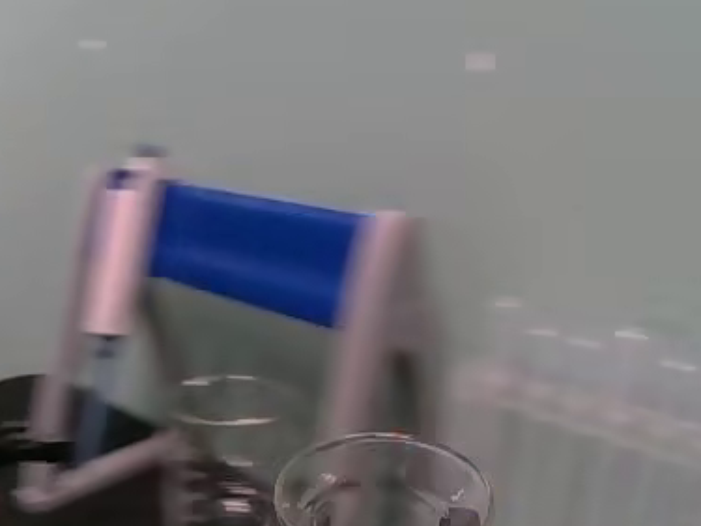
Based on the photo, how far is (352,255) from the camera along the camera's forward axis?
16.63 inches

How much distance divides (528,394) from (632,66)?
18.5cm

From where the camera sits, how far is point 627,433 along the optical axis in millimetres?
377

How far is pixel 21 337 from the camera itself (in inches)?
35.05

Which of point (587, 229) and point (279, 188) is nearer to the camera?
point (587, 229)

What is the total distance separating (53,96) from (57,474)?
15.26 inches

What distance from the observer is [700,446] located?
360mm

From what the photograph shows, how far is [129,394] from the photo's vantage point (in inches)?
29.84

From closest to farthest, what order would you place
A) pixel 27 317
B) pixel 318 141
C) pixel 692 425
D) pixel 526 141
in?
pixel 692 425, pixel 526 141, pixel 318 141, pixel 27 317

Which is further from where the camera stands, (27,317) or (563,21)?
(27,317)

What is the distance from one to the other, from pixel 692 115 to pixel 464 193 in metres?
0.14

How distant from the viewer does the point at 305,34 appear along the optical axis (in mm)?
541

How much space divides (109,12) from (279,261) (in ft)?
1.19

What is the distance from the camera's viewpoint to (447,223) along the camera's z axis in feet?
1.61

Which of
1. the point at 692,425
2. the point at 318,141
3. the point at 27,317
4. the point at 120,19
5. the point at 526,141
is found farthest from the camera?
the point at 27,317

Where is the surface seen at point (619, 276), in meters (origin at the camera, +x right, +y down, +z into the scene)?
(0.154, 0.008, 0.422)

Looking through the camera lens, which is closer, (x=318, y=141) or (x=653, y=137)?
(x=653, y=137)

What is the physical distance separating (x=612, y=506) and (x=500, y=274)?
6.14 inches

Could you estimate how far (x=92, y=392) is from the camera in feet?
1.81

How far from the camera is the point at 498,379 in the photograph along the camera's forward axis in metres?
0.41

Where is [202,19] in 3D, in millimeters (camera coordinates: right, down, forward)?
(-119, -196, 605)

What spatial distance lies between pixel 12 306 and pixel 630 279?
0.74 meters

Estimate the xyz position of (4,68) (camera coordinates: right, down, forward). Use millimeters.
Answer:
(-380, -213, 813)
